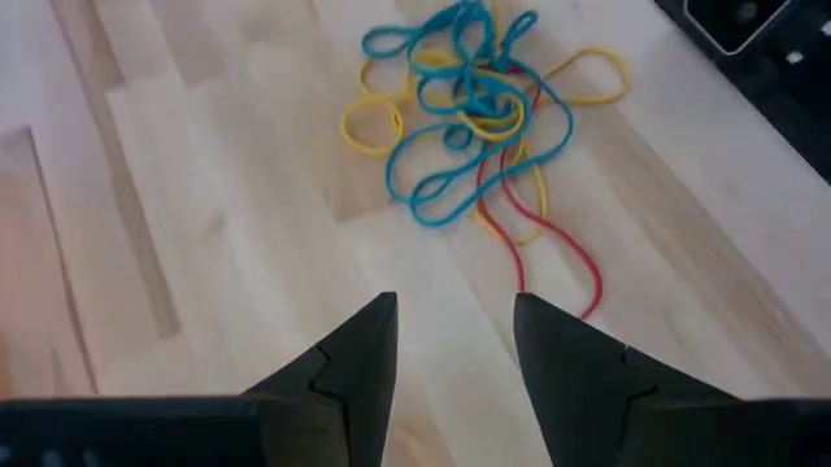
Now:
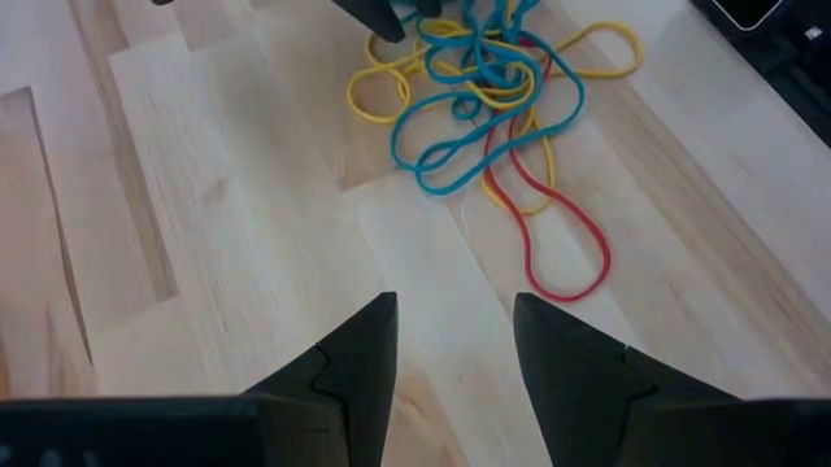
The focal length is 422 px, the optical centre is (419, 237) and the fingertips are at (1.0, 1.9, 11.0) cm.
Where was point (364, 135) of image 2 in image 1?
[357, 169]
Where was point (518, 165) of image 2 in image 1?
[510, 195]
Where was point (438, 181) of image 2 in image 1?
[433, 213]
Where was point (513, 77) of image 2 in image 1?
[503, 107]
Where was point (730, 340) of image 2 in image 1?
[720, 363]
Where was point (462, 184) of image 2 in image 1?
[456, 215]
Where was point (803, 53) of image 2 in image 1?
[785, 75]
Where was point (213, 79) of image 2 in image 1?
[210, 115]
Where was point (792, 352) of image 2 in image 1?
[781, 372]
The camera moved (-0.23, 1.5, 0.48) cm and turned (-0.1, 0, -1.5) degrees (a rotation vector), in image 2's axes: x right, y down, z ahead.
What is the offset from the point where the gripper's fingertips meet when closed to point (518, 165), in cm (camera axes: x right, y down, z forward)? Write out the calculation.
Match in image 1: (510, 195)
Lens distortion: small
Corrected for the turn = (510, 195) rotated by (0.1, 0, 1.5) degrees = (511, 197)
Disparity in y = 197 - 165 = 32 px
Pixels from centre = 197 - 237 = -40 px
Depth = (focal length · move down - pixels from centre · move ahead) / disparity = (422 · 1.5 - (-40) · 0.48) / 32 = (633 - (-19.2)) / 32 = 652.2 / 32 = 20.4 cm
Right of the camera = (x - centre x) · depth / focal length = (518 - 419) · 20.4 / 422 = 4.8 cm
Down from the camera = (y - centre y) · depth / focal length = (165 - 237) · 20.4 / 422 = -3.5 cm
Offset = (right, down, depth) - fingertips = (4.8, -3.5, 20.4) - (1.0, 1.9, 11.0) = (3.8, -5.4, 9.4) cm
Would closing now pinch that exact spot? no
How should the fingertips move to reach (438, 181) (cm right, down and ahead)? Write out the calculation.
Match in image 1: (433, 213)
Lens distortion: small
Corrected for the turn = (433, 213) rotated by (0.1, 0, 1.5) degrees = (434, 213)
Disparity in y = 213 - 181 = 32 px
Pixels from centre = 213 - 237 = -24 px
Depth = (focal length · move down - pixels from centre · move ahead) / disparity = (422 · 1.5 - (-24) · 0.48) / 32 = (633 - (-11.52)) / 32 = 644.52 / 32 = 20.1 cm
Right of the camera = (x - centre x) · depth / focal length = (438 - 419) · 20.1 / 422 = 0.9 cm
Down from the camera = (y - centre y) · depth / focal length = (181 - 237) · 20.1 / 422 = -2.7 cm
Offset = (right, down, depth) - fingertips = (0.9, -2.7, 20.1) - (1.0, 1.9, 11.0) = (-0.1, -4.6, 9.1) cm
Would closing now pinch that exact spot? no
